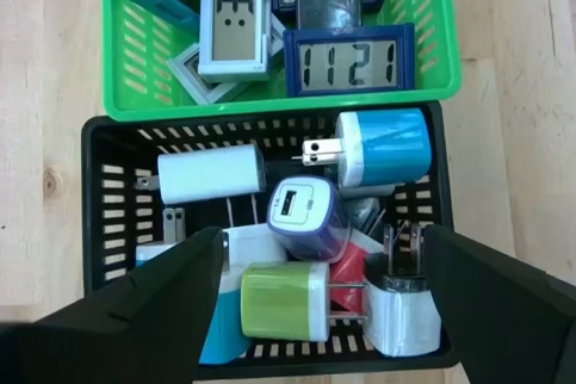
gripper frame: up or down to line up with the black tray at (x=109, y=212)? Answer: down
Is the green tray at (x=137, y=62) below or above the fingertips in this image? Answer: above
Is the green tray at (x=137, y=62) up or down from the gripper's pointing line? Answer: up
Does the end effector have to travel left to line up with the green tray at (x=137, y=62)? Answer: yes
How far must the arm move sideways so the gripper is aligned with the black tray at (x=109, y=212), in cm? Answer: left: 9.4cm
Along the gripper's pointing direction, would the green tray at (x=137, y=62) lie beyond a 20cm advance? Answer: no
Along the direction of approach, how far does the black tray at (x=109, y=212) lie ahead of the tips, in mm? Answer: about 64mm
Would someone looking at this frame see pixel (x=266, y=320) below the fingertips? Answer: yes
